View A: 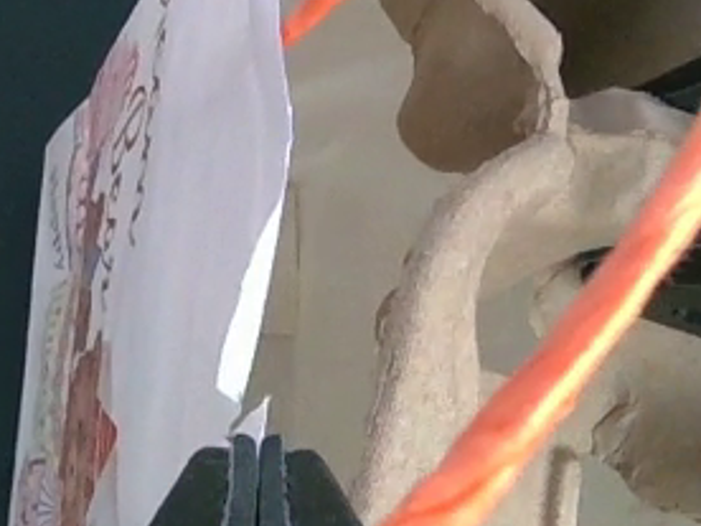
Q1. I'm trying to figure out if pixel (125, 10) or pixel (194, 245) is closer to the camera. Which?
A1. I'd say pixel (194, 245).

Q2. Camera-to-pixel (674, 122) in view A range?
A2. Maybe 17.1 cm.

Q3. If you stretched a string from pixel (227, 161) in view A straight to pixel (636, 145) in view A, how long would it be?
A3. Looks like 6.5 cm.

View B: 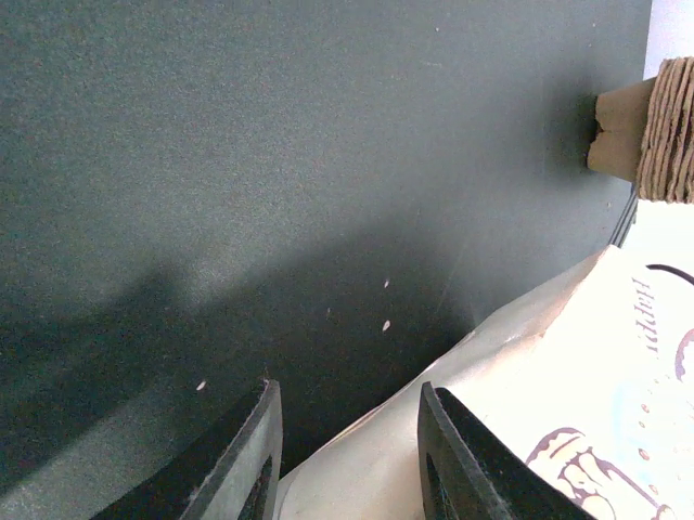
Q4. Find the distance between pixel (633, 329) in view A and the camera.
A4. 19.7 cm from the camera.

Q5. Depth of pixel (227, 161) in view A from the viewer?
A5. I'd estimate 15.1 cm.

